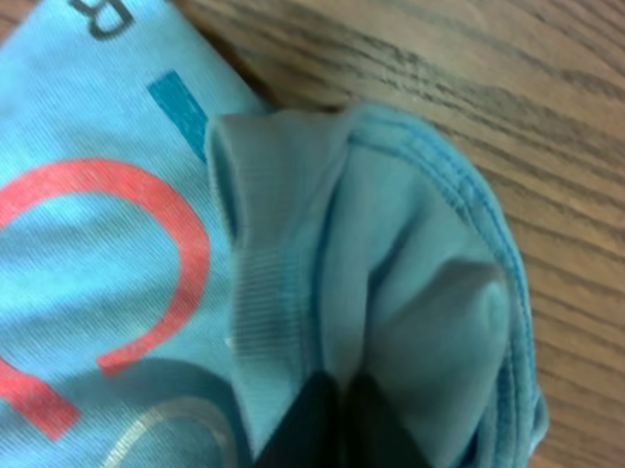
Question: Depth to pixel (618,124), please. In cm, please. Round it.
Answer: 14 cm

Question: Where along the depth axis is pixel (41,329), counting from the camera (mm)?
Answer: 110 mm

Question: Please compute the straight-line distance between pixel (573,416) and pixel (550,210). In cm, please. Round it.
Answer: 8 cm

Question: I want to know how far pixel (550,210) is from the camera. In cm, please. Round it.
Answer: 14 cm

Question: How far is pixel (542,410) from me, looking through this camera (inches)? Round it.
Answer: 6 in

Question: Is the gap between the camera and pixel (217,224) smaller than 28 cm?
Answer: yep

